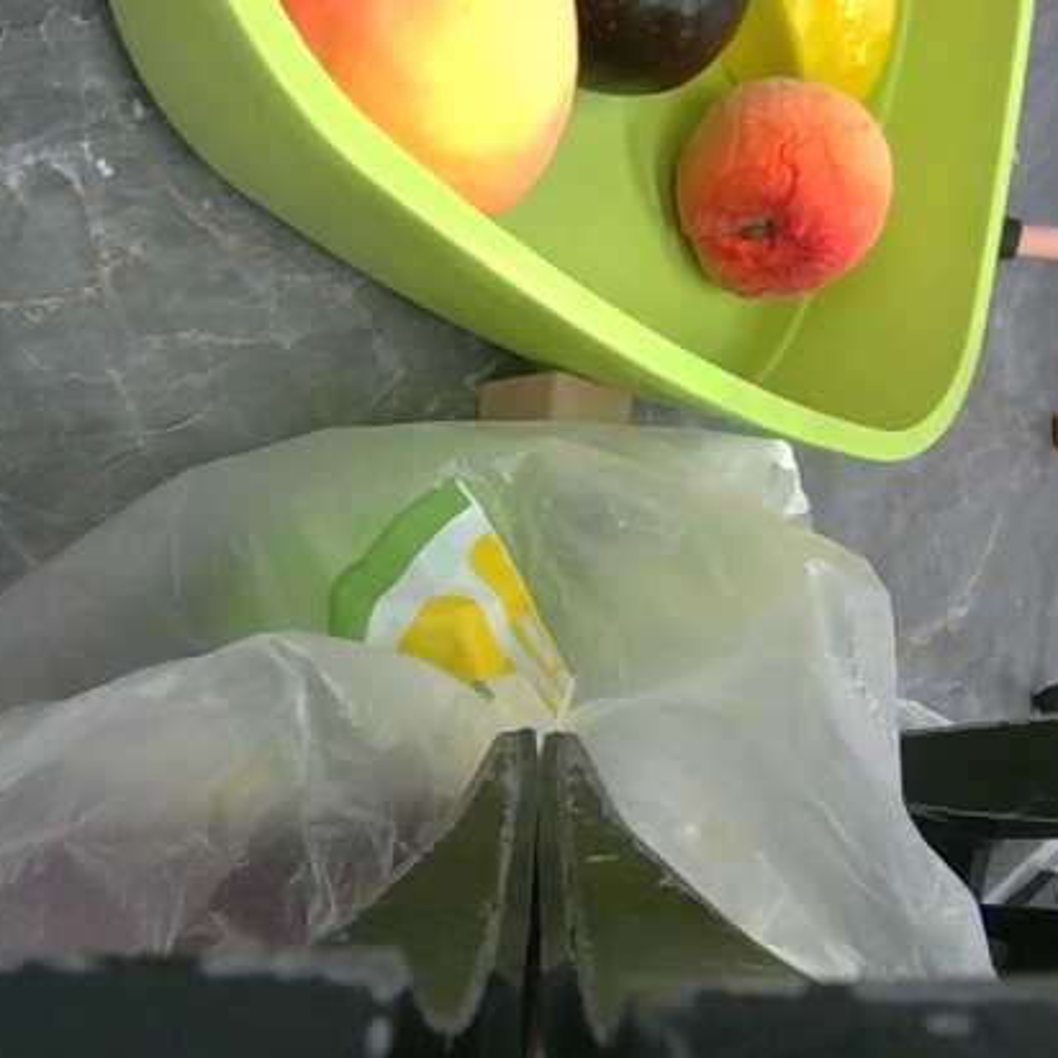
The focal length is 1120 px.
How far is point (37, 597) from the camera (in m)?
0.220
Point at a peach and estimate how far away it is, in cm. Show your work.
Location: (784, 186)
Edges: (785, 78), (785, 296)
Apparent size = 296 − 78 = 218 px
True size ≈ 6.1 cm
Distance = focal length × true size / apparent size = 1120 × 6.1 / 218 = 31.3 cm
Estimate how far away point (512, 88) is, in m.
0.209
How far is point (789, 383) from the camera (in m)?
0.360
